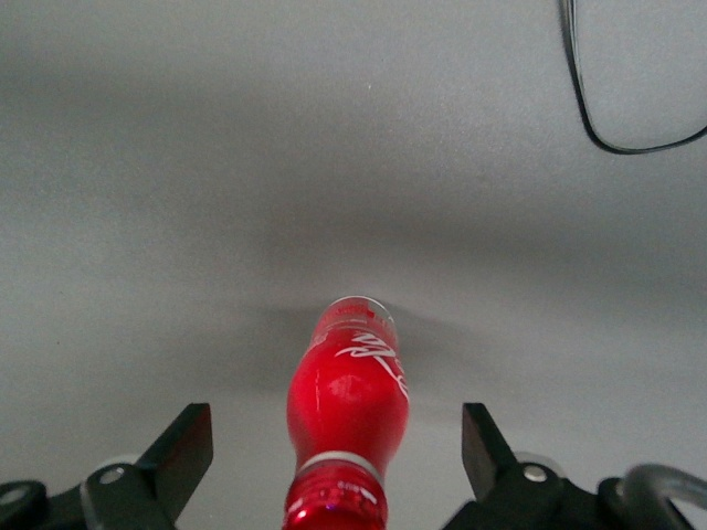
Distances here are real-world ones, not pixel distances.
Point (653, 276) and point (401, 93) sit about 20.5cm from each other.
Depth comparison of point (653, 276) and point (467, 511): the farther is point (653, 276).
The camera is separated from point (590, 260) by 27.9cm.
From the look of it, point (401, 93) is 26.7cm from the camera.
